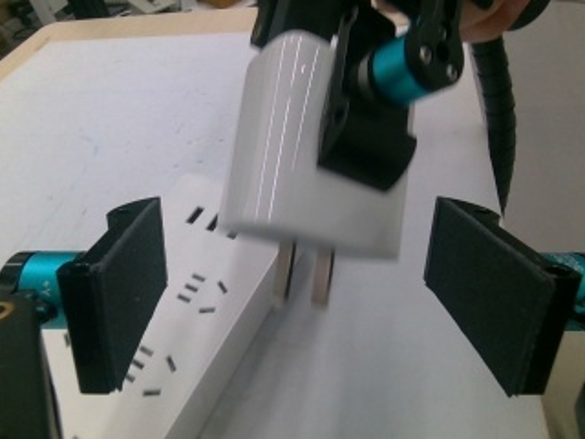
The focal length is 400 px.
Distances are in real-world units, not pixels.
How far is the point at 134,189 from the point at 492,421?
0.843 ft

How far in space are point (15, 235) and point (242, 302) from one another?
0.643ft

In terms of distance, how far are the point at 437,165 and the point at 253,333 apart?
170 mm

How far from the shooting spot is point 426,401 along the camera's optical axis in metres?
0.18

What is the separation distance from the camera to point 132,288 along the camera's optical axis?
0.08 metres

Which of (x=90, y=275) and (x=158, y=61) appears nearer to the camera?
(x=90, y=275)

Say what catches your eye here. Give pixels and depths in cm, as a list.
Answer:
- power strip [194,302]: 18.8 cm

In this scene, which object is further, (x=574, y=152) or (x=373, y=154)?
(x=574, y=152)

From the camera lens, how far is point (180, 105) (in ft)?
1.18

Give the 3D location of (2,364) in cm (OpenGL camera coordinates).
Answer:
(-3.9, -2.0, -5.0)

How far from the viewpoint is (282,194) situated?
0.09m

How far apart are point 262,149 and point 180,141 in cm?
24.6

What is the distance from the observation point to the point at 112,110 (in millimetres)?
365

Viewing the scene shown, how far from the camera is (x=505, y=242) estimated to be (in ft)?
0.28

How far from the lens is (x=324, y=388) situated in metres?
0.19

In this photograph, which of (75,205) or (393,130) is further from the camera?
(75,205)

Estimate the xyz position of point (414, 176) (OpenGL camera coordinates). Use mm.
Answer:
(81, 29, -272)

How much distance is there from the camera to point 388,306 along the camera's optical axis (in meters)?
0.21
